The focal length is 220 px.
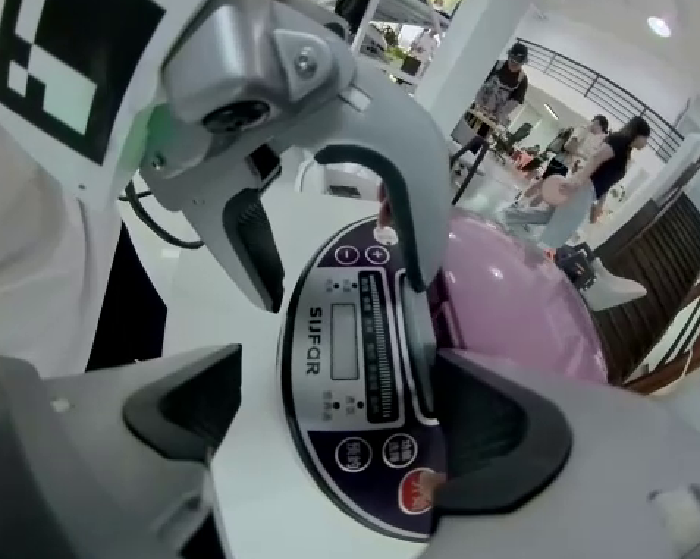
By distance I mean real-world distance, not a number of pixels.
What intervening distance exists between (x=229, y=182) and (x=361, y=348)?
10.6cm

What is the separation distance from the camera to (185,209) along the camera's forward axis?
0.101 m

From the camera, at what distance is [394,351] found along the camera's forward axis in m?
0.112

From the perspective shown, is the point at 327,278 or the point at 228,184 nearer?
the point at 228,184

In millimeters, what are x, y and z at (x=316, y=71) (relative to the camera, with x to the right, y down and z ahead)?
(-10, -67, 52)

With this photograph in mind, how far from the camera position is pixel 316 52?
1.84 inches

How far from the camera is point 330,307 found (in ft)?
0.403

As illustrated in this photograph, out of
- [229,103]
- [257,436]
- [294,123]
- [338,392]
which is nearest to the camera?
[229,103]

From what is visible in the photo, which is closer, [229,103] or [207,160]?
[229,103]

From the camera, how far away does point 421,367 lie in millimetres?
109

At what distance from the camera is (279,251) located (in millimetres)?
367

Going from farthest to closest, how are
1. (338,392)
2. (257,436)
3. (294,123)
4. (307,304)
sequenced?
(257,436), (307,304), (338,392), (294,123)

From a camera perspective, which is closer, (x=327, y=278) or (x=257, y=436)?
(x=327, y=278)

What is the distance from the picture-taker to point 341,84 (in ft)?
0.201

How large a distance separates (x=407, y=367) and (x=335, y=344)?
0.124 feet

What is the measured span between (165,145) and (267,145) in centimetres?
5.0

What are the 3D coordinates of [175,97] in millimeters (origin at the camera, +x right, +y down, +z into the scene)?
(-51, -51, 39)

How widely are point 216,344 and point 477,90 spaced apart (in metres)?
1.565

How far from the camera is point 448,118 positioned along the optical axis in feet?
3.333

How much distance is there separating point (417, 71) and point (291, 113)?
5.820ft

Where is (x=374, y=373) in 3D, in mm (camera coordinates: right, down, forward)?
(12, 46, 106)

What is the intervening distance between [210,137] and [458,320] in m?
0.147

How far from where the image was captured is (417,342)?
4.52 inches
